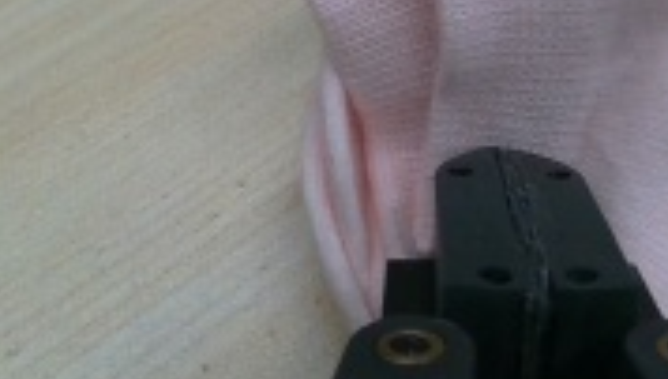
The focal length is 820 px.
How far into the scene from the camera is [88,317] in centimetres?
11.7

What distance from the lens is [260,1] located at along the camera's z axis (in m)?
0.145

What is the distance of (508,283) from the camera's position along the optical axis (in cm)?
6.4

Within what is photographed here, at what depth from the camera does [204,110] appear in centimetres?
13.4

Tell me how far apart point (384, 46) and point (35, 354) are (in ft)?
0.206

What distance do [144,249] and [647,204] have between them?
0.071 meters

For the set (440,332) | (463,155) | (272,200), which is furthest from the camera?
(272,200)

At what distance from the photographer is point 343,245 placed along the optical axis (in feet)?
0.363

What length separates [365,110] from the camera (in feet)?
0.317

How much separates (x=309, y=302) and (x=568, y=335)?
0.060m

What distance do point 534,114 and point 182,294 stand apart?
57 millimetres

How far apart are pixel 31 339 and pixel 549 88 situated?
0.251ft

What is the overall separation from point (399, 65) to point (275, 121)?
42 millimetres

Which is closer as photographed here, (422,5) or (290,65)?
(422,5)

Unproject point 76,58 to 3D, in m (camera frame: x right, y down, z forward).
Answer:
(-0.042, -0.022, 0.139)

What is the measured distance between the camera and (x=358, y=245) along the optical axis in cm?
11.0

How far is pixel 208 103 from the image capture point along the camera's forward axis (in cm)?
13.4

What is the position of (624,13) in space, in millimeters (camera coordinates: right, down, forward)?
(32, -19, 85)

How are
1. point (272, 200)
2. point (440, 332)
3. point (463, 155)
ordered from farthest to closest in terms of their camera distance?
point (272, 200) → point (463, 155) → point (440, 332)

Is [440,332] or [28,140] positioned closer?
[440,332]

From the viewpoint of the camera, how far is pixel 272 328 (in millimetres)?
115

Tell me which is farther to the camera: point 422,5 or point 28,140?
point 28,140

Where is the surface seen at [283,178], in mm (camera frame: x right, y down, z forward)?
(-7, -2, 127)
